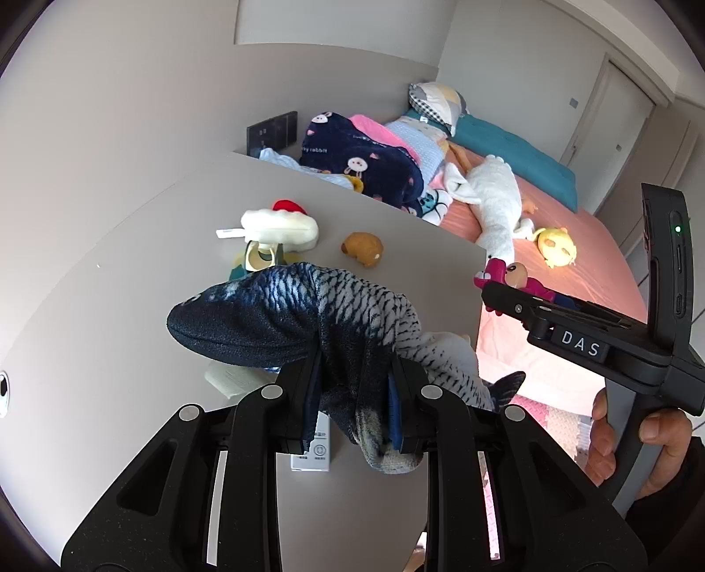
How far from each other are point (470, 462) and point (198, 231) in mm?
350

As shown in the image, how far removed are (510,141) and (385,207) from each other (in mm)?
1722

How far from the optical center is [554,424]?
0.906 metres

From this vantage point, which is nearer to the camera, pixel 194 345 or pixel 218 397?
pixel 194 345

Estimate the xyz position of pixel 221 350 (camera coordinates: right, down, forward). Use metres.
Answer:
(-0.061, 0.033, 0.112)

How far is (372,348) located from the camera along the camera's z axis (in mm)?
99

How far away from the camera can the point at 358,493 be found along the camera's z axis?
160 mm

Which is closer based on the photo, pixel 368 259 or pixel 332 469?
pixel 332 469

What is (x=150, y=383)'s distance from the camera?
17.6 cm

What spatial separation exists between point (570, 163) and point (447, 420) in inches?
181.84

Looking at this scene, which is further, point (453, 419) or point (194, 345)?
point (194, 345)

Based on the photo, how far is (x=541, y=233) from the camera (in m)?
0.951

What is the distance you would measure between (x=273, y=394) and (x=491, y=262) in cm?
16.9

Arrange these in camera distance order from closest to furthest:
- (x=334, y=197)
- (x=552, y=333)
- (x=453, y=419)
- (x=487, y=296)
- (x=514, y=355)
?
(x=453, y=419), (x=552, y=333), (x=487, y=296), (x=334, y=197), (x=514, y=355)

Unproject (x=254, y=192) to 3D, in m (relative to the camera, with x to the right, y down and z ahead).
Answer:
(-0.147, -0.129, 0.366)

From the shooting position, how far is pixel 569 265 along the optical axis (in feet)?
3.120

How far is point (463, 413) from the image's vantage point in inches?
2.58

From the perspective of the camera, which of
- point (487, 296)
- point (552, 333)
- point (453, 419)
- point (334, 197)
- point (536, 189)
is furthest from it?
point (536, 189)

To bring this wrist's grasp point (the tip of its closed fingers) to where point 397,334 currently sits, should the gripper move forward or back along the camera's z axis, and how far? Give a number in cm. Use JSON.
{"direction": "back", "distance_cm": 2.4}

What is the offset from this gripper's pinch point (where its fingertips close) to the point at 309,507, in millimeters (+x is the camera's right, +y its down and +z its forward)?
(-33, 133, 16)

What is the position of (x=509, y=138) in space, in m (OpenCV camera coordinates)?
(1.087, -0.991, 1.487)

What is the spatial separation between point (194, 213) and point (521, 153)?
1942mm

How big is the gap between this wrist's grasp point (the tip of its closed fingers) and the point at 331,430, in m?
0.105

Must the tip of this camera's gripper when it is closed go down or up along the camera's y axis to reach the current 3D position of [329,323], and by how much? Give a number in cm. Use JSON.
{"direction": "up", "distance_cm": 1.8}

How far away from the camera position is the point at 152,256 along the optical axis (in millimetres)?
259

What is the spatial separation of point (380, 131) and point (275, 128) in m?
0.269

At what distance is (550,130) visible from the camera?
1929 mm
